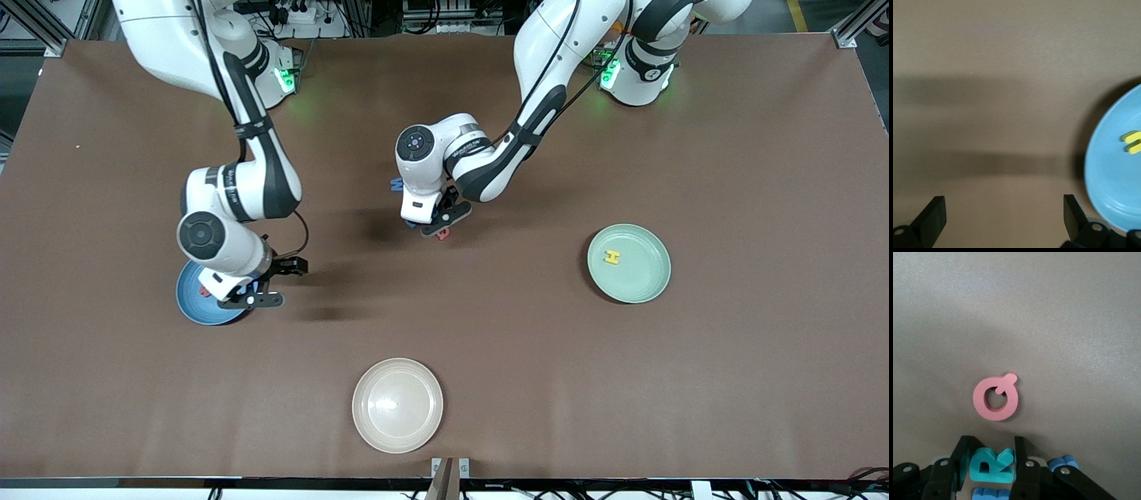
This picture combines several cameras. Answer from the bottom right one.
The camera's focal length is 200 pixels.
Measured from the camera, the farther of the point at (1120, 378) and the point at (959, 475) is the point at (1120, 378).
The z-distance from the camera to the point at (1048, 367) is 147 mm.
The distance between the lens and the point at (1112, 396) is 149 mm.
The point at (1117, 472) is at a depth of 157 mm.
